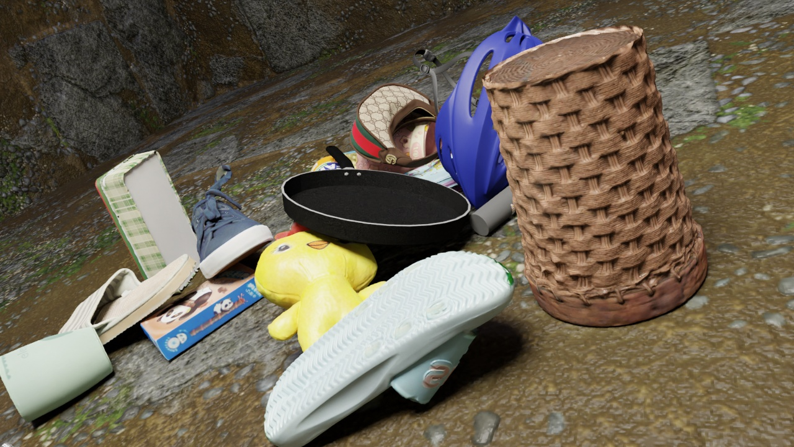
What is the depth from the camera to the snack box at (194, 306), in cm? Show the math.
Opposite edges: (149, 339), (254, 271)
Physical size parallel to the image plane ~ 16.3 cm
Apparent size = sqrt((254 - 149)**2 + (339 - 271)**2) = 125 px
Focal length ~ 570 px
Depth = focal length * physical size / apparent size = 570 * 16.3 / 125 = 74.3 cm
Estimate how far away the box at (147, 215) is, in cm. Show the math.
Opposite edges: (123, 160), (169, 262)
Physical size parallel to the image plane ~ 17.1 cm
Apparent size = sqrt((169 - 123)**2 + (262 - 160)**2) = 112 px
Depth = focal length * physical size / apparent size = 570 * 17.1 / 112 = 87.0 cm
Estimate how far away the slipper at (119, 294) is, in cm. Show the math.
Opposite edges: (59, 333), (195, 261)
Physical size parallel to the image plane ~ 21.1 cm
Apparent size = sqrt((195 - 59)**2 + (333 - 261)**2) = 154 px
Depth = focal length * physical size / apparent size = 570 * 21.1 / 154 = 78.1 cm
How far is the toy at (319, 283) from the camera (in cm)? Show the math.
Opposite edges: (268, 331), (367, 246)
Physical size parallel to the image plane ~ 13.9 cm
Apparent size = sqrt((367 - 268)**2 + (331 - 246)**2) = 130 px
Depth = focal length * physical size / apparent size = 570 * 13.9 / 130 = 60.9 cm
